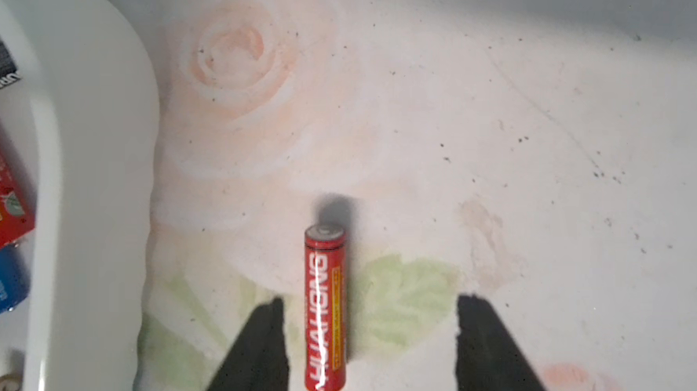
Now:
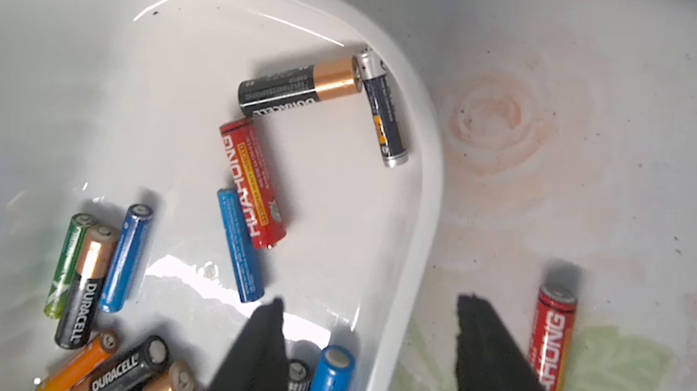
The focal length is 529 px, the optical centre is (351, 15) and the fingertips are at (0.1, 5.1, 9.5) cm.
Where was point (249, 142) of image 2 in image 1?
out of view
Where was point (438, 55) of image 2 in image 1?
out of view
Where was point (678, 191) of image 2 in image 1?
[437, 93]
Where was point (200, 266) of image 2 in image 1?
out of view
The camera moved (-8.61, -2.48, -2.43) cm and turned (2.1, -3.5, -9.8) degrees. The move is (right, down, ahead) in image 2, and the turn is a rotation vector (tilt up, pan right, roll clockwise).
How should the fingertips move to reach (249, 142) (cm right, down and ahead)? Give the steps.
In image 1: out of view, so can't triangulate
Depth by eye ≈ 21.7 cm
Right of the camera ≈ -4.2 cm
Down from the camera ≈ 4.9 cm
Offset = (right, down, depth) - fingertips = (-4.2, 4.9, 21.7) - (0.1, 5.1, 9.5) = (-4.3, -0.2, 12.2) cm
Between the fingers? no
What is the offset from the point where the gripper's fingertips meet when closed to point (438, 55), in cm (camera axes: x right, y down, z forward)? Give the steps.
In image 1: out of view, so can't triangulate
Depth by eye ≈ 21.0 cm
Right of the camera = (x - centre x) × depth / focal length = (438 - 351) × 21.0 / 529 = 3.5 cm
Down from the camera = (y - centre y) × depth / focal length = (55 - 15) × 21.0 / 529 = 1.6 cm
Offset = (right, down, depth) - fingertips = (3.5, 1.6, 21.0) - (0.1, 5.1, 9.5) = (3.4, -3.5, 11.5) cm
Between the fingers? no
